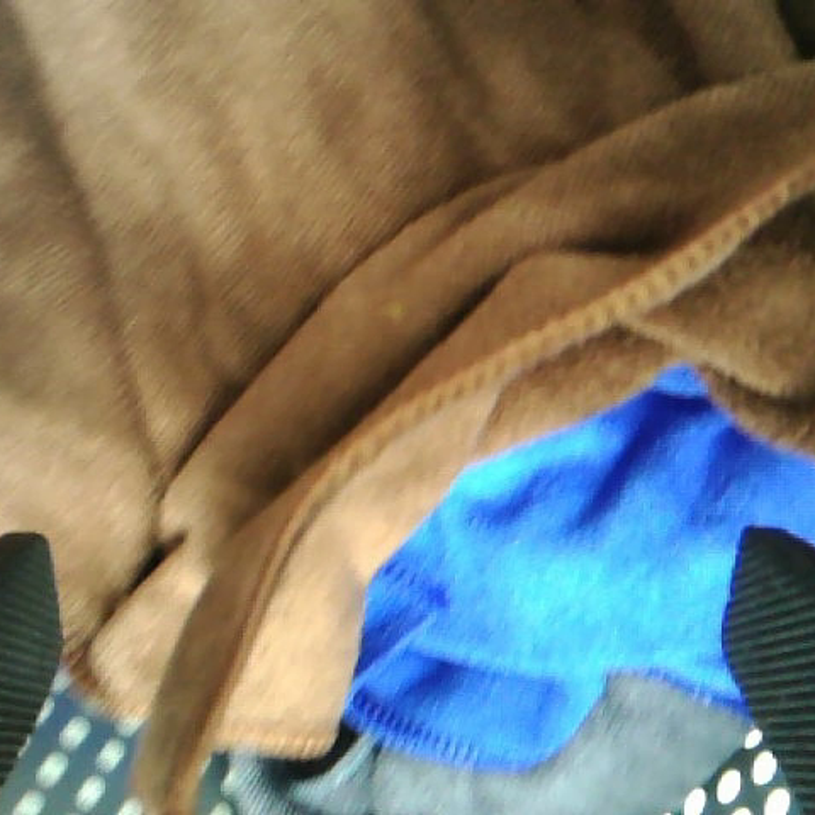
Where is the brown towel @ column 216, row 272 vertically relative to where my hand is pointing, in the wrist camera image?
36 millimeters up.
How far forward of the tool tip is the brown towel @ column 216, row 272, along the tool axis?
~42 millimeters.
Could you tell me how far to the left or right the brown towel @ column 216, row 272 is from the fingers?
30 millimeters to the left.
Determine how far the end effector tips are from the blue cloth @ column 574, row 559.
~54 millimeters.
